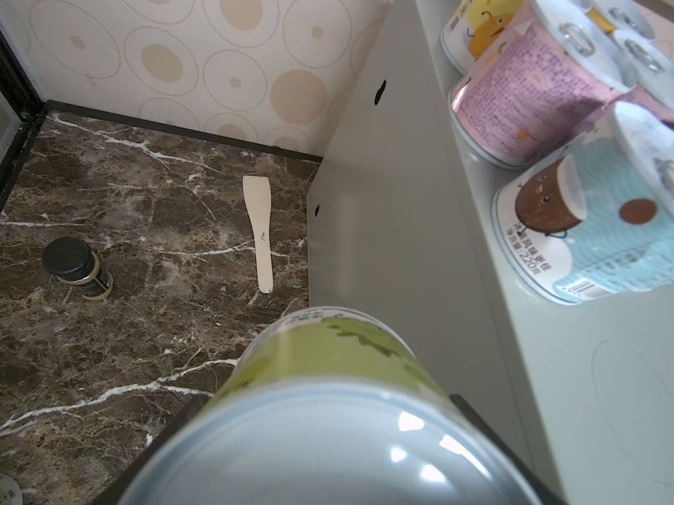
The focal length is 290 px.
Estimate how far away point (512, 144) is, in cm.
17.7
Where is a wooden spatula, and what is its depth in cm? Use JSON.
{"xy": [256, 184], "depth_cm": 53.7}
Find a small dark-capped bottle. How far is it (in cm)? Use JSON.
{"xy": [69, 258], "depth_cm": 30.3}
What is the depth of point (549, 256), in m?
0.14
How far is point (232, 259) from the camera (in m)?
0.47
